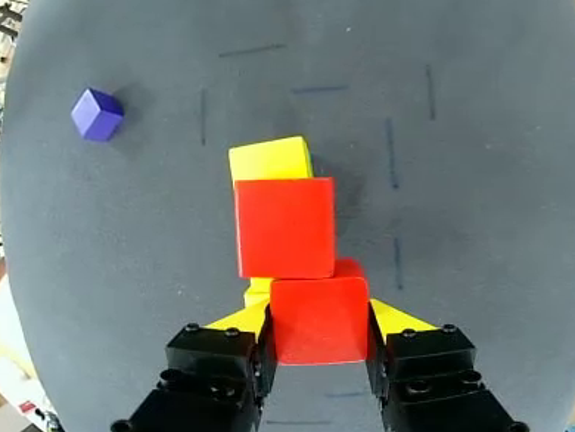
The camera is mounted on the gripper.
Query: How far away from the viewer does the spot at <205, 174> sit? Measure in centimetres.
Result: Roughly 21.8 cm from the viewpoint.
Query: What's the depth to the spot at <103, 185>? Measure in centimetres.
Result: Close to 23.6 cm.
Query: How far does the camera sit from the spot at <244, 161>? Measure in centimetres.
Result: Maybe 12.2 cm.
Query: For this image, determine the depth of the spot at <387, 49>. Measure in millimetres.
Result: 187 mm, roughly.
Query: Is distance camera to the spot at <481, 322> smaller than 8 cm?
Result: No.
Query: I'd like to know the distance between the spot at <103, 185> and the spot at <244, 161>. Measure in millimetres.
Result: Roughly 183 mm.
